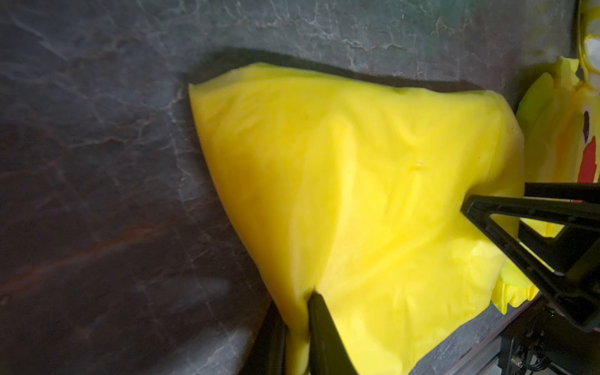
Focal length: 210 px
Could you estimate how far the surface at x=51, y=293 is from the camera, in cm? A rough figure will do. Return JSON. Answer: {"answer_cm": 7}
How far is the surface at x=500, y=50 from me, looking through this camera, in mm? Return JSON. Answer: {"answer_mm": 177}
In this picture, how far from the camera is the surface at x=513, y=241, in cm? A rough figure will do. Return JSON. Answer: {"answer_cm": 13}
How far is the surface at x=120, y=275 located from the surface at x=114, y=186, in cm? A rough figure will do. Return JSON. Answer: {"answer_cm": 3}
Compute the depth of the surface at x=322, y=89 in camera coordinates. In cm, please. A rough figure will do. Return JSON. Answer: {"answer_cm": 9}
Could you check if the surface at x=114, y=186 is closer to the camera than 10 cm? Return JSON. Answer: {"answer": true}
